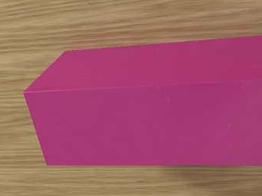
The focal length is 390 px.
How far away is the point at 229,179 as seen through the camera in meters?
0.266

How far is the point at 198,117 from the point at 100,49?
8.5 centimetres

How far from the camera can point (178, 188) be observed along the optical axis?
28.0 cm

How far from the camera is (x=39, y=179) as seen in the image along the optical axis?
1.004 ft

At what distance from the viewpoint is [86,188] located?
11.77 inches

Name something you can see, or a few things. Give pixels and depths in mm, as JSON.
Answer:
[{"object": "block", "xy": [176, 104], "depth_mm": 181}]

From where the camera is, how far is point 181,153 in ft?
0.635

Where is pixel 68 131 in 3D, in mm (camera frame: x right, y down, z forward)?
(-32, 17, 203)

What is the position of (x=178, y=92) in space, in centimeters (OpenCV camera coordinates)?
(2.2, -0.3, 17.8)

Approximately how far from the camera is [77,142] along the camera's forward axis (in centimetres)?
20.4

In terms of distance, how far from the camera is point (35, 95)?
0.646 feet

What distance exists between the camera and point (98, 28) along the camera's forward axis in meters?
0.237
